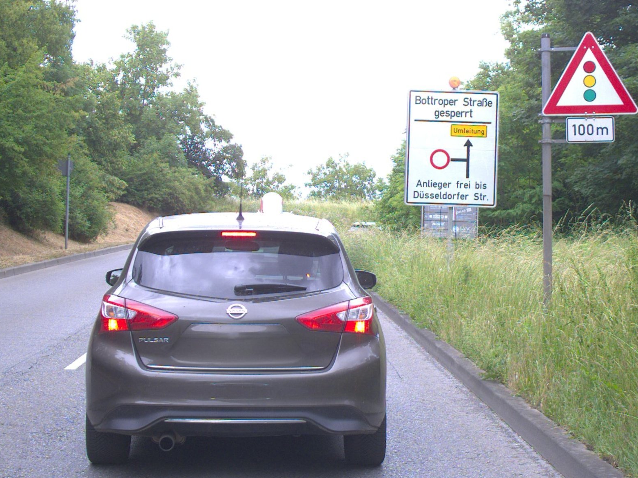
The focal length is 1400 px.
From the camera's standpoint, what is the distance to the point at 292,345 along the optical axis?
7.78m

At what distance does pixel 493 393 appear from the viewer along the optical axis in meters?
11.5

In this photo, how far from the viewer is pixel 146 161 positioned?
239 ft

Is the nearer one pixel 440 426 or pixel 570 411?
pixel 570 411

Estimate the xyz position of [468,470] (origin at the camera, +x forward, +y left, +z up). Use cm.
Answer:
(852, -91, -141)

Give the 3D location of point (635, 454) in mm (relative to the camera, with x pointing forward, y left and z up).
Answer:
(7520, -1702, -1154)

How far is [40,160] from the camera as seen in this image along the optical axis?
35.8 meters

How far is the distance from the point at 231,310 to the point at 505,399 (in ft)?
12.4

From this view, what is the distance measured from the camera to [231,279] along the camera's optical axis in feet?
31.5

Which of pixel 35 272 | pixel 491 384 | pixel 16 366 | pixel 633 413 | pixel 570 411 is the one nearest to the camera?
pixel 633 413

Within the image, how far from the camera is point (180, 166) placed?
74573 mm

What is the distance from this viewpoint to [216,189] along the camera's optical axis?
77360 millimetres

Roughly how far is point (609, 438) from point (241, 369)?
2.21 m

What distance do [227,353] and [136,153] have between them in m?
65.9

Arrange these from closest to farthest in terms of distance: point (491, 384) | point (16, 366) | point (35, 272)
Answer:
point (491, 384)
point (16, 366)
point (35, 272)

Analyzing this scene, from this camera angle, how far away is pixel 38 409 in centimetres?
1077

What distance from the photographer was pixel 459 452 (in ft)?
30.4

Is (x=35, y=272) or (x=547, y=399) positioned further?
(x=35, y=272)

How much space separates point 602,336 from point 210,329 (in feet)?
9.15

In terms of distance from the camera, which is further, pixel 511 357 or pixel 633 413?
pixel 511 357

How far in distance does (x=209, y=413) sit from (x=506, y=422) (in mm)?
3462

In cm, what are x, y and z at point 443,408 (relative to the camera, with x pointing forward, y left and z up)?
(1129, -100, -136)

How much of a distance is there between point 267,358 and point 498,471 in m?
1.75
